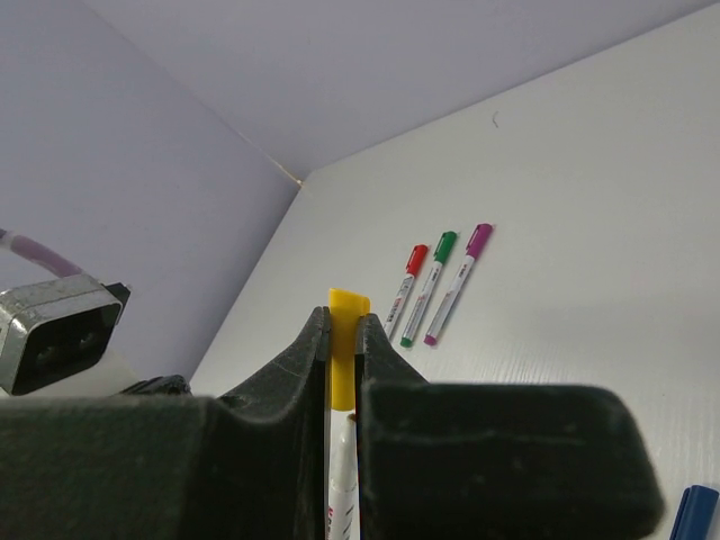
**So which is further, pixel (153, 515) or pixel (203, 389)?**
pixel (203, 389)

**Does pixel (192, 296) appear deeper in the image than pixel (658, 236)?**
Yes

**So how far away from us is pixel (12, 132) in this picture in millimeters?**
673

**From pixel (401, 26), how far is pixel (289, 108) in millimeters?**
290

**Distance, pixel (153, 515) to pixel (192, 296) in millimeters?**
858

